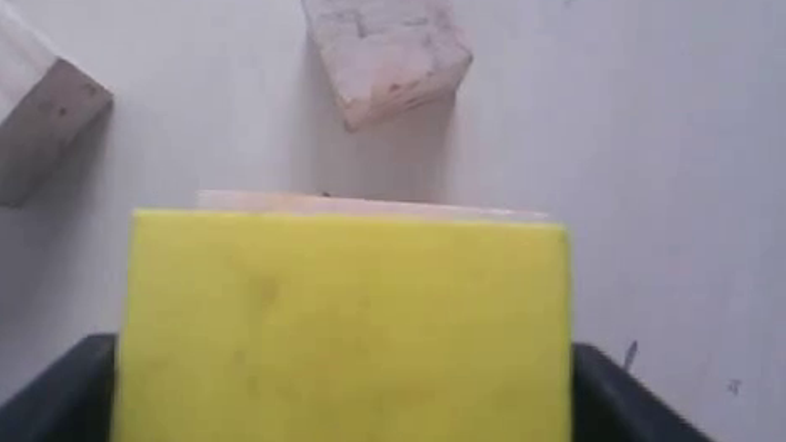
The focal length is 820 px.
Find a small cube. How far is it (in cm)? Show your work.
Location: (385, 32)
Opposite edges: (323, 58), (450, 9)
Size in the image = √((450 − 323)² + (58 − 9)²) = 136 px
True size ≈ 3.8 cm
Depth = focal length × true size / size in the image = 820 × 3.8 / 136 = 22.9 cm
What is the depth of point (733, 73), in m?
0.267
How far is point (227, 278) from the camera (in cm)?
11.0
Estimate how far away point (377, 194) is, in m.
0.265
